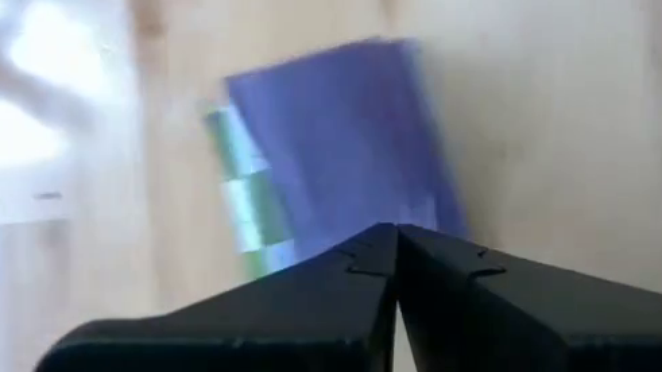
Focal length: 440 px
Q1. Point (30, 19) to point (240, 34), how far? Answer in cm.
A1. I get 11.0cm.

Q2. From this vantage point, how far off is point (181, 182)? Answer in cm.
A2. Approximately 17.6cm.

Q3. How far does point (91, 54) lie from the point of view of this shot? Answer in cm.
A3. Looks like 19.1cm.

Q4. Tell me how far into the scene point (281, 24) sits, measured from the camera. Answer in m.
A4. Roughly 0.158m.

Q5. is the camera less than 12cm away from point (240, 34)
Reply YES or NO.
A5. NO

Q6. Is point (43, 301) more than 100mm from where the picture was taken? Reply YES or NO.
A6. YES

